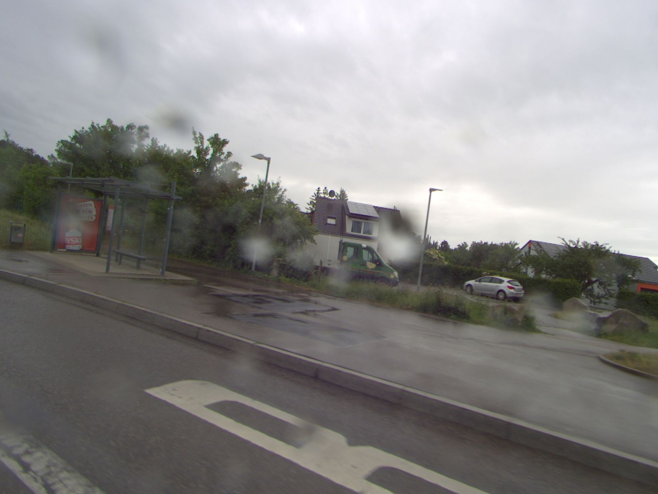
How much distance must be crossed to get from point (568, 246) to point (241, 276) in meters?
25.9

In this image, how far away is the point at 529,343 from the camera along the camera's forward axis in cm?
777

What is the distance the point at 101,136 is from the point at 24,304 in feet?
94.3

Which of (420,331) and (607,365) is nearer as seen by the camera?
(607,365)

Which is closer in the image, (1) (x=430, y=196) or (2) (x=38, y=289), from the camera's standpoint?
(2) (x=38, y=289)

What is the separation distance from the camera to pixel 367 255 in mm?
21202

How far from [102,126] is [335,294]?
26713mm

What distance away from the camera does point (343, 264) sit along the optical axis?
68.8ft

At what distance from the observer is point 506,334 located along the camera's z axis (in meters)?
8.90

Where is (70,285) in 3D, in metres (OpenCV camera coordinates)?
(-5.06, 0.73, 8.31)

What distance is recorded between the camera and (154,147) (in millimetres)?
45182

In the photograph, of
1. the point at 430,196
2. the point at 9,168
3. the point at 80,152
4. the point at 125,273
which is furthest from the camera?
the point at 9,168

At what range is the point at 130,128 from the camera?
3547 centimetres

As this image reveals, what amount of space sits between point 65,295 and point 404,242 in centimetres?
3497

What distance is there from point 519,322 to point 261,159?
10.8 metres

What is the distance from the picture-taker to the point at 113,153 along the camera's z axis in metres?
31.2

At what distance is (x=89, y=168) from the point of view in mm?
30740

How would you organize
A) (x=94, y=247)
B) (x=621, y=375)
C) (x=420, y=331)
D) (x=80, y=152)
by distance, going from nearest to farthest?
(x=621, y=375) → (x=420, y=331) → (x=94, y=247) → (x=80, y=152)

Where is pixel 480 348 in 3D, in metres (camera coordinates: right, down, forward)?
(2.58, 1.65, 6.71)

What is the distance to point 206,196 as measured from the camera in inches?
778

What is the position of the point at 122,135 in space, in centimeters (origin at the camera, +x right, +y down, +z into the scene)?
(-1571, -818, 3240)

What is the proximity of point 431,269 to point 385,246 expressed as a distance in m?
7.83

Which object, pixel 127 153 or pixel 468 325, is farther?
pixel 127 153
